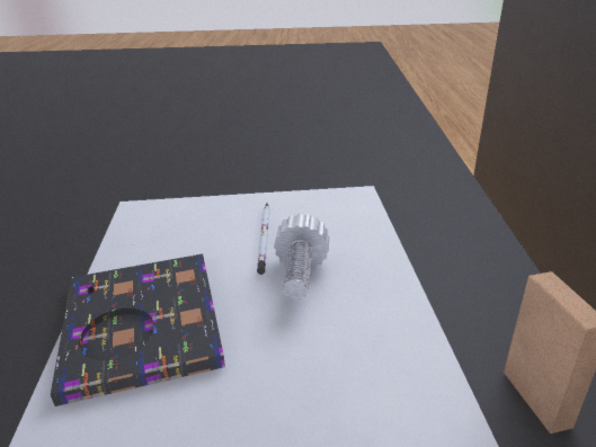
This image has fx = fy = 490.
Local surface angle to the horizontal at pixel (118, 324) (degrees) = 0
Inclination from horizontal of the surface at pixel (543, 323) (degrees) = 90
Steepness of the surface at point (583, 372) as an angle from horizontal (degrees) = 90
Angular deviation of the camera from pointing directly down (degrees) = 57
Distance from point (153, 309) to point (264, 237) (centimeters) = 13
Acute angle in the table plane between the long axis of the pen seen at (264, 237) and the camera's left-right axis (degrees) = 89
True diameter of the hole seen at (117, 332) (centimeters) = 5
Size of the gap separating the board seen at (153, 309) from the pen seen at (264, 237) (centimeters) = 4
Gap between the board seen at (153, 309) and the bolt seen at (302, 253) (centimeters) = 5
